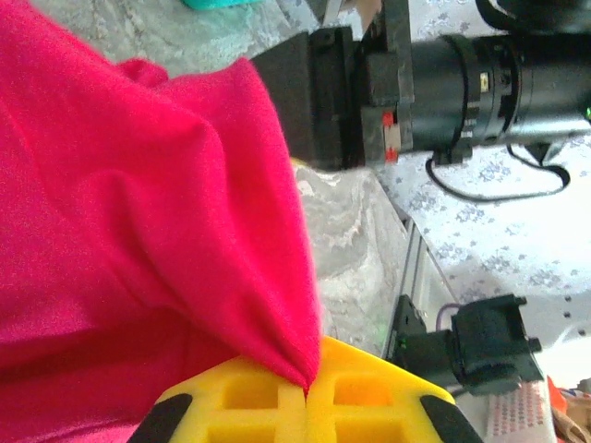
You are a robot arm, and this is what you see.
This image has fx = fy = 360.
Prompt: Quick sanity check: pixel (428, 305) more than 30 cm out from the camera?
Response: Yes

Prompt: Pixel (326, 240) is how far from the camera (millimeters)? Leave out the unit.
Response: 405

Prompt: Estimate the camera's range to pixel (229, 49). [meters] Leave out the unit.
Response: 0.386

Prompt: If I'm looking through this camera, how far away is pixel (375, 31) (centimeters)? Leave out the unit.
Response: 14.6

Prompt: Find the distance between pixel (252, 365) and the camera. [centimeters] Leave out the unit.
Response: 7.4

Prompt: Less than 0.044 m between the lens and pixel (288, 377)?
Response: No

